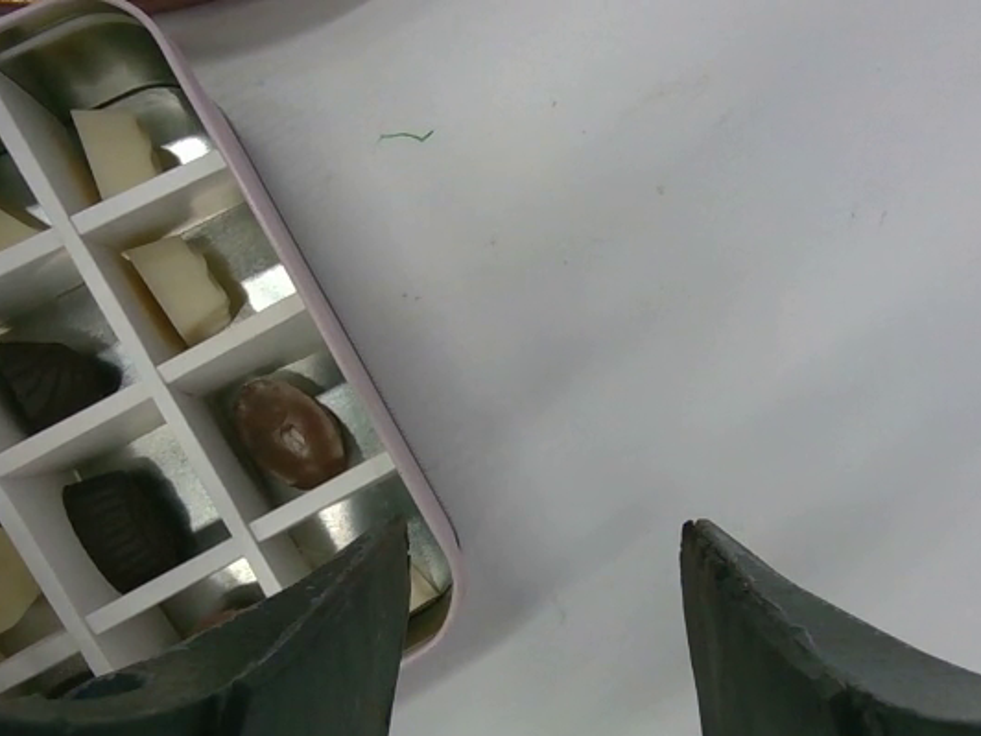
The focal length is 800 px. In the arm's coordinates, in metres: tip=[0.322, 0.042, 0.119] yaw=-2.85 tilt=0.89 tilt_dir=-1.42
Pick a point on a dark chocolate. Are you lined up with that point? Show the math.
Dark chocolate: pixel (122, 511)
Where the gripper would land, going straight down: (490, 492)
Offset right in the image ≈ -0.103 m
Offset up in the image ≈ -0.002 m
Image right, in the arm's axes = (cos(yaw), sin(yaw)) = (cos(-2.85), sin(-2.85)) = (-0.958, -0.287)
Image up, in the arm's axes = (-sin(yaw), cos(yaw)) = (0.287, -0.958)
Move = offset right × image right + offset up × image up = -0.103 × (-0.958, -0.287) + (-0.002) × (0.287, -0.958) = (0.098, 0.031) m
Goal = tip + move = (0.322, 0.042) + (0.098, 0.031) = (0.420, 0.073) m
Length of the move = √(0.098² + 0.031²) = 0.103 m
Lined up (within 0.02 m)? 0.103 ≥ 0.02, so no
